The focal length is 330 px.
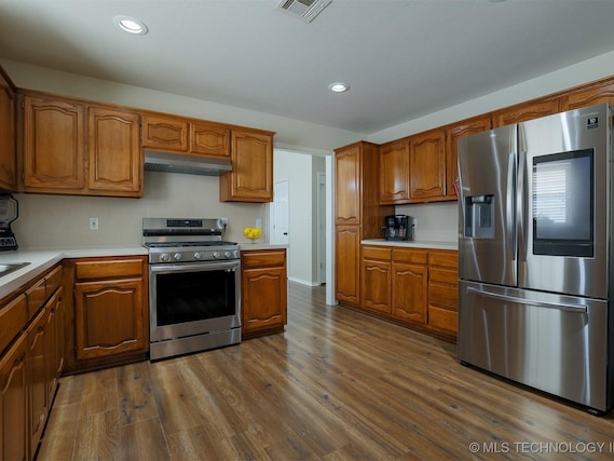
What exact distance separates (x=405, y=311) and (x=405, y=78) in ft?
7.87

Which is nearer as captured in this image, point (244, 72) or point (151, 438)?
point (151, 438)

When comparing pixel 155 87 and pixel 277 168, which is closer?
pixel 155 87

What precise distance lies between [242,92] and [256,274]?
190 centimetres

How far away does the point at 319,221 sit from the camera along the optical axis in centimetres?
608

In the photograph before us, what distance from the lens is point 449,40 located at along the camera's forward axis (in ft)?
8.09

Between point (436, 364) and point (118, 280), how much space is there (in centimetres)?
266

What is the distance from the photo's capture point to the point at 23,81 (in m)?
2.95

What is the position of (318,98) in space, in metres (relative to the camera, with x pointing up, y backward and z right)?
(1.45, -3.66, 0.14)

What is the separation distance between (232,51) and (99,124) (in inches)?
51.8

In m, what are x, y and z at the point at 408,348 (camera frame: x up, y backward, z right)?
(-1.10, -3.05, 0.95)

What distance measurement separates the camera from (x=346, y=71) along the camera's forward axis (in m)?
3.01

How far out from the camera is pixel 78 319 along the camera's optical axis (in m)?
2.59

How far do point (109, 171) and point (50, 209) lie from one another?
62 cm

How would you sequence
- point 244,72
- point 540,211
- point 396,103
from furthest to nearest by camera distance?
point 396,103
point 244,72
point 540,211

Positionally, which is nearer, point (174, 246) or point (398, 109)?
point (174, 246)

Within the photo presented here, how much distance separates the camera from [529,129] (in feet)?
7.14

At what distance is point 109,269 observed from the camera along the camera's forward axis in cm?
268

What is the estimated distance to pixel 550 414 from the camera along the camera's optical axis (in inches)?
76.1

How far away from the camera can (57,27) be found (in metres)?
2.41

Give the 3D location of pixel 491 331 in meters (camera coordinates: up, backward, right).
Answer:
(-0.75, -2.40, 1.37)

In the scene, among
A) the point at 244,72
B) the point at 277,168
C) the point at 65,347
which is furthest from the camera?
the point at 277,168

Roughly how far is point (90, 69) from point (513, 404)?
4221 mm
